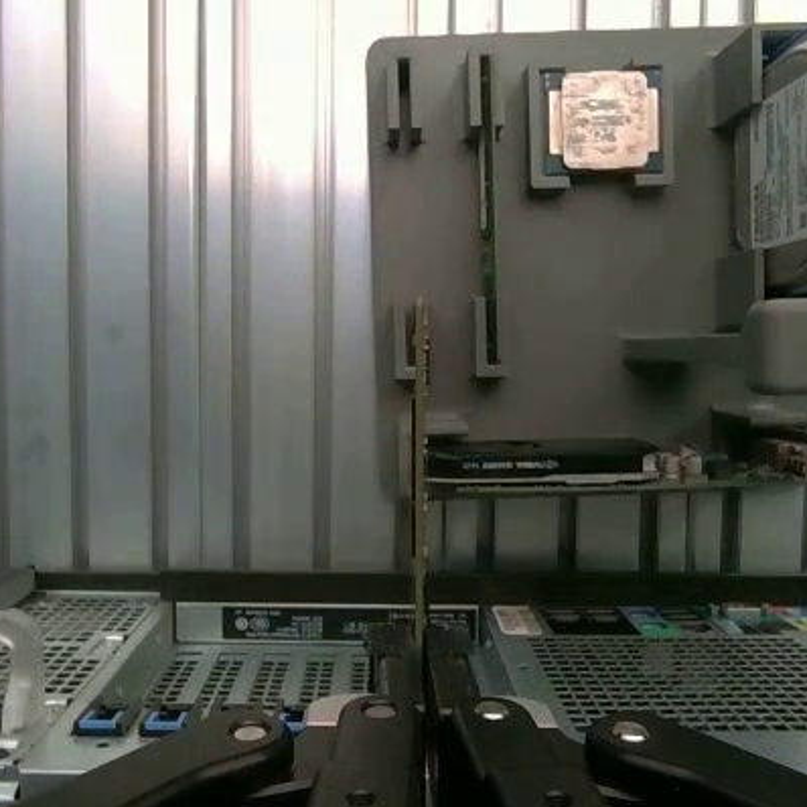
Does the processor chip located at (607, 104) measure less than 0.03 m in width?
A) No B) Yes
A
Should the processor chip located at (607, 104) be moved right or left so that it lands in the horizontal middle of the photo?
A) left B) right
A
